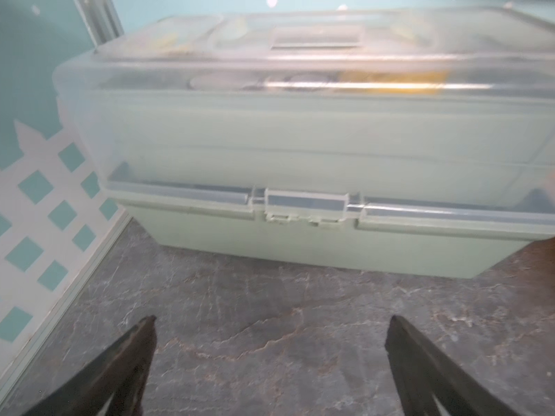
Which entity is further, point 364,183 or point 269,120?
point 364,183

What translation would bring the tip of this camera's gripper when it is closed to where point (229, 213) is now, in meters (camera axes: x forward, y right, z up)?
(0.119, -0.041, 0.044)

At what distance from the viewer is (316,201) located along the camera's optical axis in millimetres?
191

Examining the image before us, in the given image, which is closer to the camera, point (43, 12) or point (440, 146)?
point (440, 146)

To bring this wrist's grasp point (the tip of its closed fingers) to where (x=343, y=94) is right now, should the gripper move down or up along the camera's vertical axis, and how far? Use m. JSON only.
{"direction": "up", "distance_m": 0.120}

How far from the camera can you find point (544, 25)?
184 millimetres

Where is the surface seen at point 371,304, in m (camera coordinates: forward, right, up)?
(0.263, 0.103, -0.099)

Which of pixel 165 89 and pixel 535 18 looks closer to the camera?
pixel 165 89

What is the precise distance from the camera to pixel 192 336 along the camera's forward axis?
0.246 m

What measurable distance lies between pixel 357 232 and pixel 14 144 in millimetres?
389

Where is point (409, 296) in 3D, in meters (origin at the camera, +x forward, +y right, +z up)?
(0.269, 0.147, -0.092)

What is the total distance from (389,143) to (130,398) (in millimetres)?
199

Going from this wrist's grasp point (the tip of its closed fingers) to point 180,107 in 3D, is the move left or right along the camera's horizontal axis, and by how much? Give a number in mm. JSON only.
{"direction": "left", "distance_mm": 71}

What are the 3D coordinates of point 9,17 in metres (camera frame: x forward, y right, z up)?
(0.242, -0.297, 0.198)

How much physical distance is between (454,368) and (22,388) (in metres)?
0.353

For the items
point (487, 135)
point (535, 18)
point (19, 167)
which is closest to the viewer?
point (487, 135)

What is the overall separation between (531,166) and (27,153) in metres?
0.496

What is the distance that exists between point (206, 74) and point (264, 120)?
0.050 m

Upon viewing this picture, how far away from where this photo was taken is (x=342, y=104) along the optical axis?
16.2 cm

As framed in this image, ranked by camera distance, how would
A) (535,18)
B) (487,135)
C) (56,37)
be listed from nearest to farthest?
1. (487,135)
2. (535,18)
3. (56,37)

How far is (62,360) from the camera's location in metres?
0.233

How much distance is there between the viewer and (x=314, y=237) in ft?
0.770

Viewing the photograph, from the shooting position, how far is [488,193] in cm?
19.5

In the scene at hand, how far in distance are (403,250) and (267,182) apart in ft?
0.495

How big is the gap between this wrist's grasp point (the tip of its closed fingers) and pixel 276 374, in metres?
0.161

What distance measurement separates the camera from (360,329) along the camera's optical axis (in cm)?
24.7

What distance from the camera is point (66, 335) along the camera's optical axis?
24.9 cm
